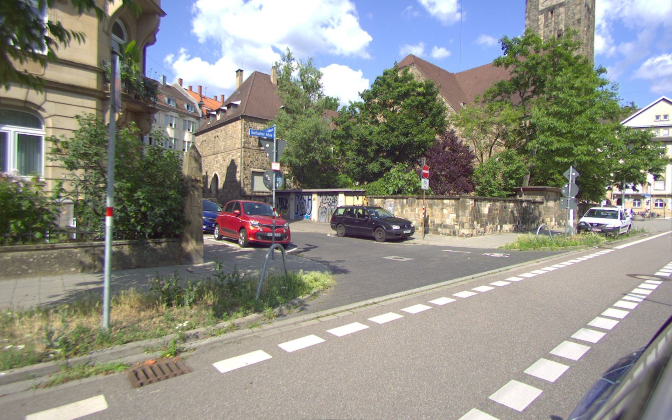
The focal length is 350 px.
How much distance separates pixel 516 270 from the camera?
833cm

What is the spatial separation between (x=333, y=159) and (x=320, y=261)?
84.2ft

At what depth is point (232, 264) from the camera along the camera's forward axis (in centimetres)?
800

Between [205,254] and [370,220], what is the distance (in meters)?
7.79

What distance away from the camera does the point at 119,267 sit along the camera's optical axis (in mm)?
7055

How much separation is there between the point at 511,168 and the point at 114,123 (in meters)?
21.2

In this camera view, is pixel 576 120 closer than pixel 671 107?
Yes

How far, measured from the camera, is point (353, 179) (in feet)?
94.8

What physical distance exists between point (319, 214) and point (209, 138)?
72.3 ft

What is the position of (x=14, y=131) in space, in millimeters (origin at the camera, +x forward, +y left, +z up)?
(10482, 9554, 2157)

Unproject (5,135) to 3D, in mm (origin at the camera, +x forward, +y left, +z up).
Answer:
(10627, 9982, 2081)

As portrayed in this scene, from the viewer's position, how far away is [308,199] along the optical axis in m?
26.3

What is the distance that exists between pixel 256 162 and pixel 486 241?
25.2m

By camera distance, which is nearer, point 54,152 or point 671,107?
point 54,152

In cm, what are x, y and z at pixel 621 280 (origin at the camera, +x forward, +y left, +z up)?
(730, -609, -150)

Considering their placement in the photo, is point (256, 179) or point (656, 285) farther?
point (256, 179)

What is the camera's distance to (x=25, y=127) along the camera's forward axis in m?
10.8

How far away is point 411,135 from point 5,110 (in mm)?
19464

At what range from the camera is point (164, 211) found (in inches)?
317

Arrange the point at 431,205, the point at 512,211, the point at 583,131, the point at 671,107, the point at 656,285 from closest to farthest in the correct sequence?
the point at 656,285, the point at 583,131, the point at 431,205, the point at 512,211, the point at 671,107

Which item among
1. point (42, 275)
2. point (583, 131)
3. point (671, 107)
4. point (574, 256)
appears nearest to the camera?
point (42, 275)

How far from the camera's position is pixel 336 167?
36.7 m

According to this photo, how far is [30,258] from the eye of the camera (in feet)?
20.4
